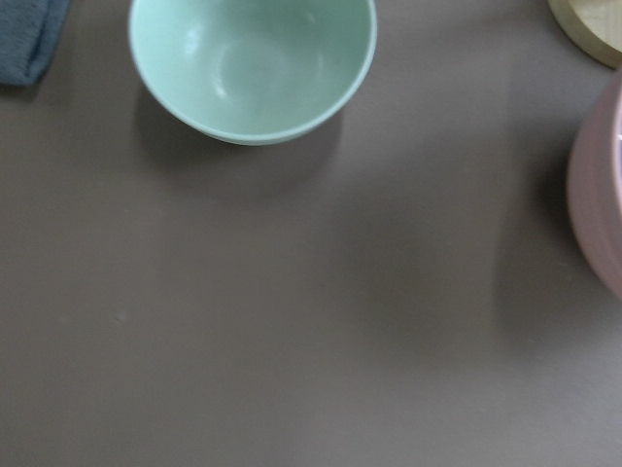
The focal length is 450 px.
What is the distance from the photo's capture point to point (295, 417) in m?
0.275

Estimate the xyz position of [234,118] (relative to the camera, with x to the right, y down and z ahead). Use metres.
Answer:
(-0.049, -0.072, 0.286)

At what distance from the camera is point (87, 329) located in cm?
27.5

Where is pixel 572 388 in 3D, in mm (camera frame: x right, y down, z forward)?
(166, 100, 286)

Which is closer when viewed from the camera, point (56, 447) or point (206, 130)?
point (206, 130)

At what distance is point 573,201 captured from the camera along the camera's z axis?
24.4 centimetres

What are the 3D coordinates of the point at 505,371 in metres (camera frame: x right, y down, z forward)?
(0.123, 0.088, 0.285)

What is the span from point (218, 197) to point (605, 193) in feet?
0.698

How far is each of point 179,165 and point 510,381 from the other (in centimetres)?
25.3

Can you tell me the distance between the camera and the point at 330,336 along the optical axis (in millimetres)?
282

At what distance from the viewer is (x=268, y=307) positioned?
282 millimetres

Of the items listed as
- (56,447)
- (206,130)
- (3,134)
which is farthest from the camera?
(3,134)

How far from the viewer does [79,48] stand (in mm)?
297

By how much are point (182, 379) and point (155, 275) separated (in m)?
0.066

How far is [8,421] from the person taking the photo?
0.265m

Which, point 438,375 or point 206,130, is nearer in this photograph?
point 206,130

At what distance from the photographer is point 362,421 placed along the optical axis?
277 millimetres

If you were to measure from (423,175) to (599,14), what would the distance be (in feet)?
0.545

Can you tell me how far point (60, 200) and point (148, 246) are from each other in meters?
0.063

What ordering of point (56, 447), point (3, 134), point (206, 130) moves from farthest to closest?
point (3, 134) → point (56, 447) → point (206, 130)

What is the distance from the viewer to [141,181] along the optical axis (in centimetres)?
28.8

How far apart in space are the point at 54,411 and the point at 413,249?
24.0 centimetres

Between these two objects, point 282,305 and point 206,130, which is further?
point 282,305
